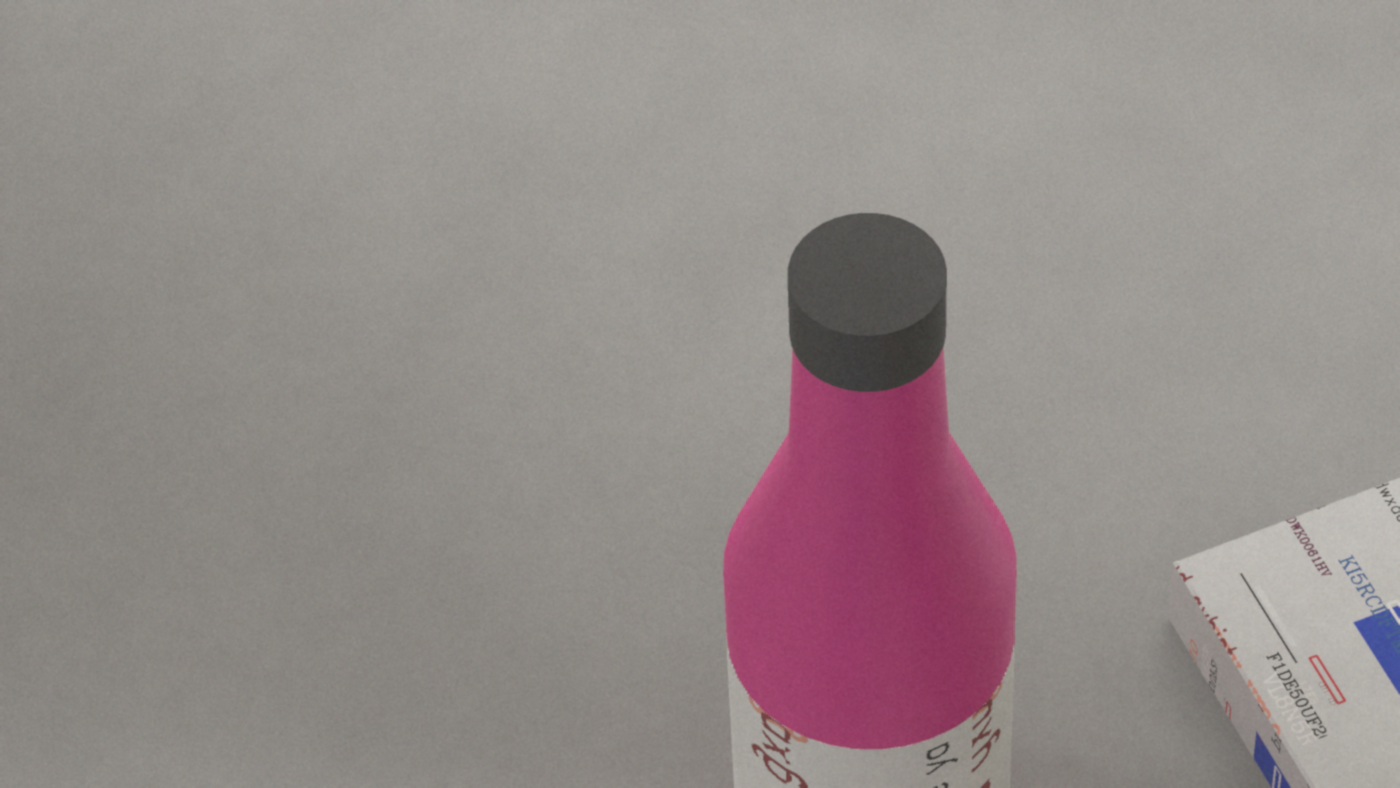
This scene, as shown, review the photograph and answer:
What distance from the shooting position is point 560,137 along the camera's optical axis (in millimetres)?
1172

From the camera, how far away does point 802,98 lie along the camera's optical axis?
1.177 meters

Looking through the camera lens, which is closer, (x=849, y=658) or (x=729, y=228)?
(x=849, y=658)

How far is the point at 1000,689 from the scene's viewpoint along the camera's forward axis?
92.3 cm

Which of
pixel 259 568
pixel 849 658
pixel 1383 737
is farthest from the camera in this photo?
pixel 259 568

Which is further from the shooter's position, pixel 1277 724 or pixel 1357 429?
pixel 1357 429

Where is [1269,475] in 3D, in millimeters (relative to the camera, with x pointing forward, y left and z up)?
(1096, -139, -20)

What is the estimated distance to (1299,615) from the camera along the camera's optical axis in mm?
1041

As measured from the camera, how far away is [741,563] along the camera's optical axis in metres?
0.903

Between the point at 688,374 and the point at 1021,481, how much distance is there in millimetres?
89

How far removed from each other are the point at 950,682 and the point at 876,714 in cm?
1.6

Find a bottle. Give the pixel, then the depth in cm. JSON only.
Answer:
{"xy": [869, 544], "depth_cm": 87.7}

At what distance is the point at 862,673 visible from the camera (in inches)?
35.17

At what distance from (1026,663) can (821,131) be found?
176 millimetres

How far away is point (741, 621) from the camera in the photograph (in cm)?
90.5

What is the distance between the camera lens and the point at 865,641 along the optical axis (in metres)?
0.889

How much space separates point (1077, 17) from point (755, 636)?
0.338 m

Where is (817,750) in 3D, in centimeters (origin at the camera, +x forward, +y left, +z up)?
(91.7, -2.4, -7.3)
